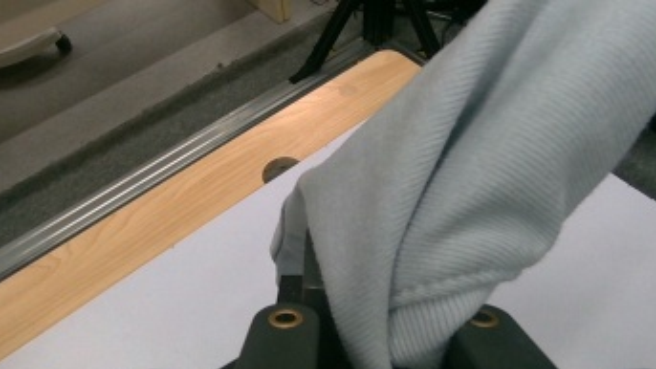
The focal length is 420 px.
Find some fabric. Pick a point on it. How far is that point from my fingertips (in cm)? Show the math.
Where the fingertips would meet: pixel (349, 257), depth ≈ 11.4 cm
Fabric: pixel (438, 201), depth ≈ 6.8 cm
Ahead = object depth − fingertip depth = 6.8 − 11.4 = -4.6 cm
Right of the fingertips ≈ 1.1 cm
Down from the fingertips ≈ -1.2 cm
Distance = √(ahead² + right² + down²) = √((-4.6)² + 1.1² + (-1.2)²) = 4.9 cm
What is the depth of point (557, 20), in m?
0.061
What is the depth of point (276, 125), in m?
0.524
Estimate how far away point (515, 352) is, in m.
0.065
